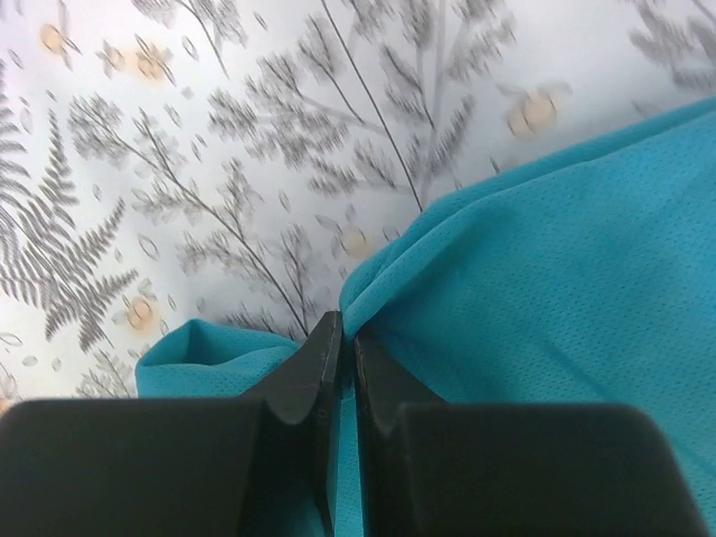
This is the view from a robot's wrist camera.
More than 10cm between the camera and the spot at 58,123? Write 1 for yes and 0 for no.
1
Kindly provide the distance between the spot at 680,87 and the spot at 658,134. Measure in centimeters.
About 1.7cm.
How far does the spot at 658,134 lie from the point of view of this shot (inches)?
About 4.5in.
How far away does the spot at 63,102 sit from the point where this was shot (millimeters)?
About 167mm.
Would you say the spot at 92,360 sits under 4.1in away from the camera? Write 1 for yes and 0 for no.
0
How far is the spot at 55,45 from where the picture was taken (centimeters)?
About 16.3cm.
